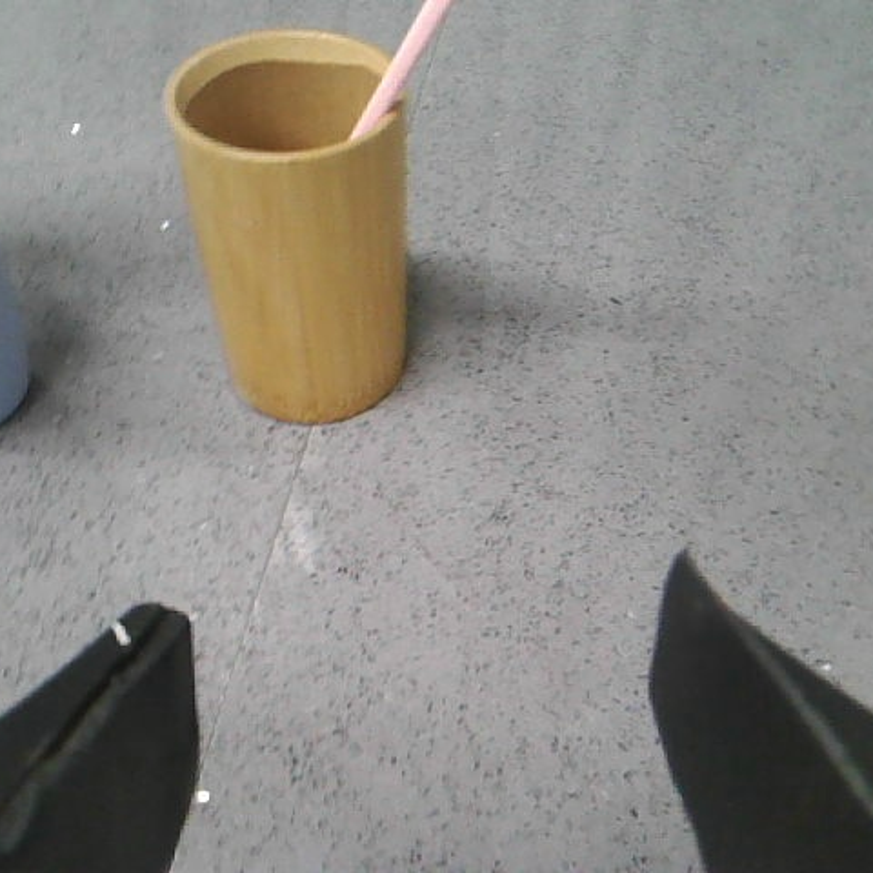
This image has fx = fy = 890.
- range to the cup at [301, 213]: 11.6 inches
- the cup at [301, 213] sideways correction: 1.5 inches left
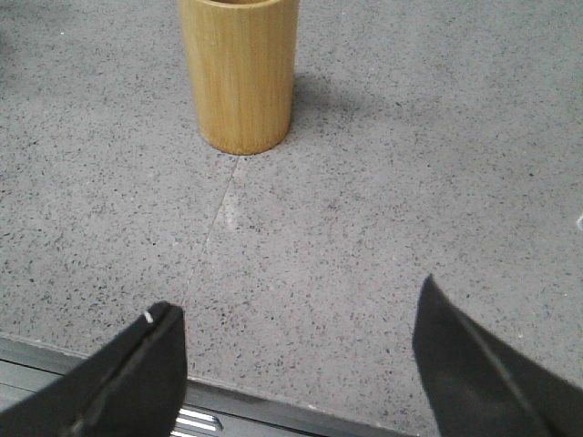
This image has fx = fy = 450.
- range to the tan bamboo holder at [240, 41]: 11.1 inches
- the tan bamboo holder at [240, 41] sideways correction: 1.4 inches left
